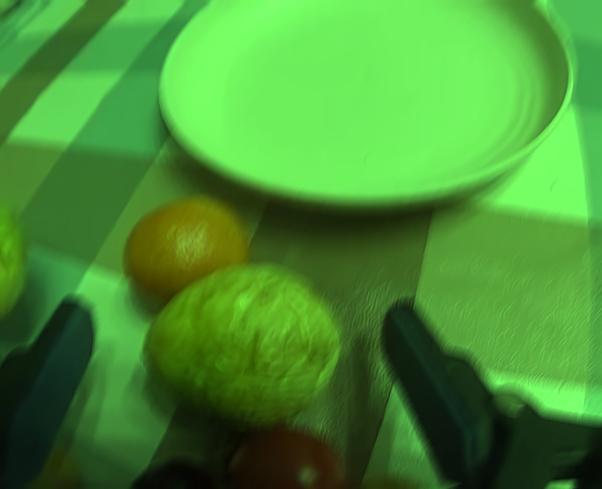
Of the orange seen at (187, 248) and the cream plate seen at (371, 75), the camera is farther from the cream plate.
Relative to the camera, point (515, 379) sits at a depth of 12.2 cm.
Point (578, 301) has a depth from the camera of 13.0 cm.
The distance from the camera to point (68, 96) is 24.3 cm.
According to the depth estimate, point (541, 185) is 15.5 cm from the camera.
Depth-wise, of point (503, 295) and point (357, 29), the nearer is point (503, 295).
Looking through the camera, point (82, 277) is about 16.7 cm away.
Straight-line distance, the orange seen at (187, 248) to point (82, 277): 6.6 cm.
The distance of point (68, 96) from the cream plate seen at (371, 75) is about 18.3 cm.
